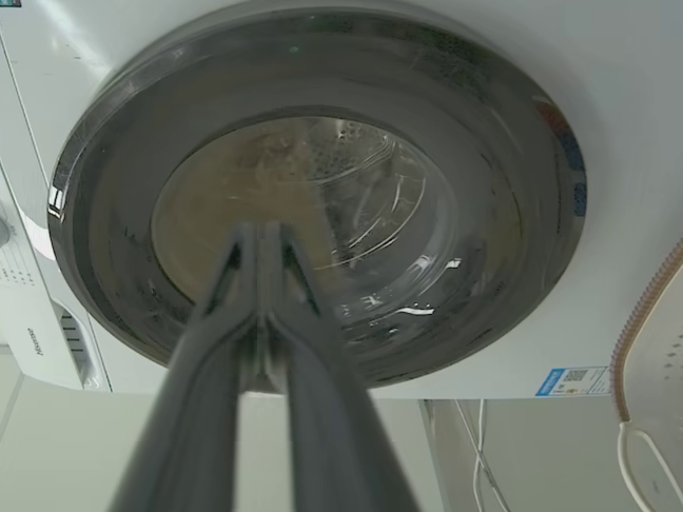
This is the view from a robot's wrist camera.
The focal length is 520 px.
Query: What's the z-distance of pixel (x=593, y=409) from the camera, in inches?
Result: Approx. 36.1 inches
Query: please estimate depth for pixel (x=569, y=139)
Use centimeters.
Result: Approx. 42.6 centimeters
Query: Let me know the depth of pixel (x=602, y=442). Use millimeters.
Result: Approx. 900 millimeters
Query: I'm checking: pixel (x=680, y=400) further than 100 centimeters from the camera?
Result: Nope
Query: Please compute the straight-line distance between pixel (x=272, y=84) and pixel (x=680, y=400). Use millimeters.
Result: Approx. 532 millimeters
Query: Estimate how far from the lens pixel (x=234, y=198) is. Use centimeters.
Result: Approx. 51.1 centimeters
